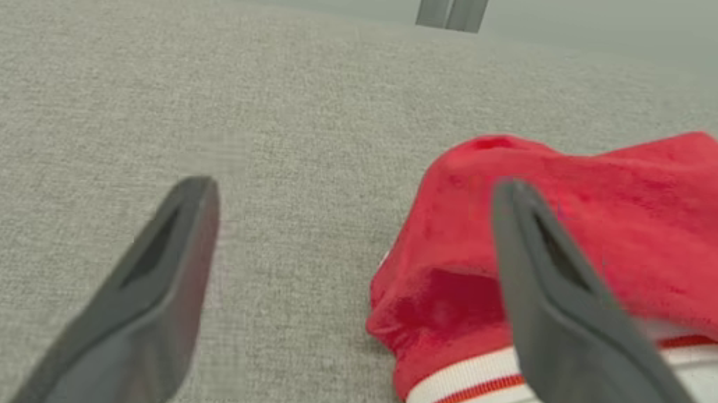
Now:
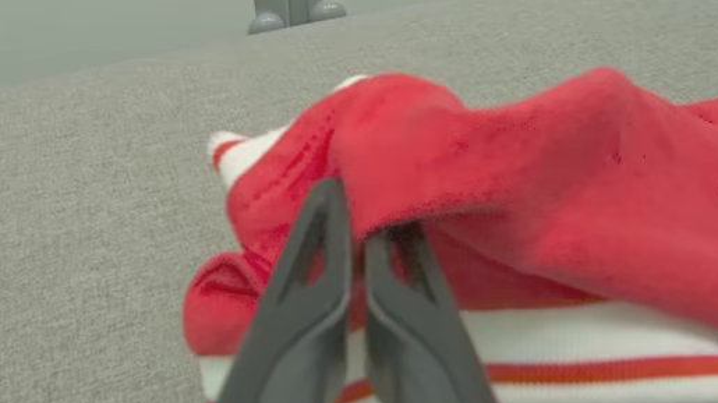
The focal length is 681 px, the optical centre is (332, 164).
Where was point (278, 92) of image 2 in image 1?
[439, 66]
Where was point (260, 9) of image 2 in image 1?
[419, 24]
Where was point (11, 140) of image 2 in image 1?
[214, 30]
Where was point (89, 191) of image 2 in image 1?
[271, 82]
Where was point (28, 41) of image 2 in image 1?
out of view
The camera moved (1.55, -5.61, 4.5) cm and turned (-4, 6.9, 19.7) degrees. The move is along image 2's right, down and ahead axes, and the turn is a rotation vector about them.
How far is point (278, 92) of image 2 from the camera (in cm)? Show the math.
Same point in image 1: (439, 66)
Lens distortion: small
With the camera's turn undone = (439, 66) rotated by (4, -6.9, -19.7) degrees = (311, 2)
Parallax in y = 2 - 92 = -90 px
Pixels from centre = 2 - 164 = -162 px
Depth = (focal length * move down - pixels from centre * move ahead) / parallax = (681 * (-5.61) - (-162) * 4.5) / (-90) = (-3820.41 - (-729)) / (-90) = -3091.41 / (-90) = 34.3 cm
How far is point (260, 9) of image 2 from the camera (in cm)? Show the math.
Same point in image 1: (419, 24)
Lens distortion: small
With the camera's turn undone = (419, 24) rotated by (4, -6.9, -19.7) degrees = (278, -32)
Parallax in y = -32 - 9 = -41 px
Pixels from centre = -32 - 164 = -196 px
Depth = (focal length * move down - pixels from centre * move ahead) / parallax = (681 * (-5.61) - (-196) * 4.5) / (-41) = (-3820.41 - (-882)) / (-41) = -2938.41 / (-41) = 71.7 cm
